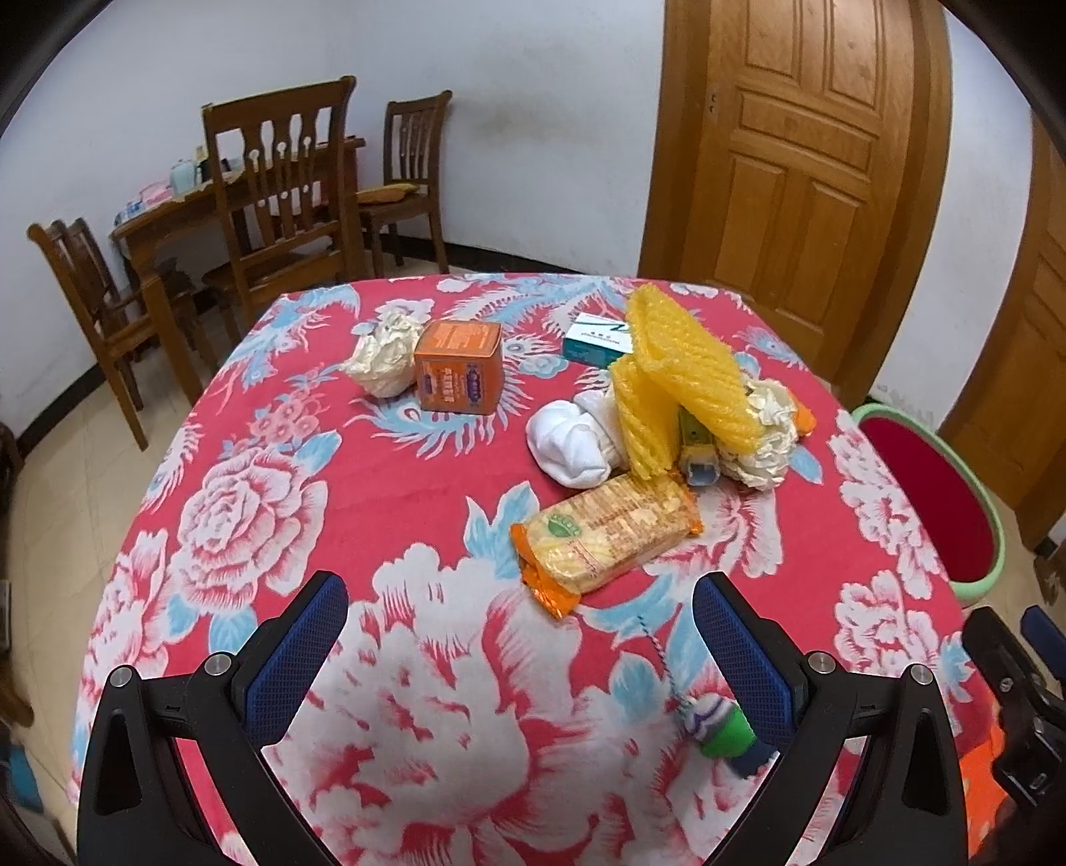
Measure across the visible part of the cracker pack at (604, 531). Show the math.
True size ≈ 4.2 cm
Edges: (581, 493), (628, 570)
Size in the image = sqrt((628 - 581)^2 + (570 - 493)^2) = 90 px
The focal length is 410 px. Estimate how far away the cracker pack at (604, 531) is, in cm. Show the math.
Distance from the camera = focal length * true size / size in the image = 410 * 4.2 / 90 = 19.1 cm
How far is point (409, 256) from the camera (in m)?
2.00
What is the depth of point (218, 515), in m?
0.20
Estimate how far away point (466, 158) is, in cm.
146.3
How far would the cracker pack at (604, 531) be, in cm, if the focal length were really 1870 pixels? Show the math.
Distance from the camera = focal length * true size / size in the image = 1870 * 4.2 / 90 = 87.3 cm
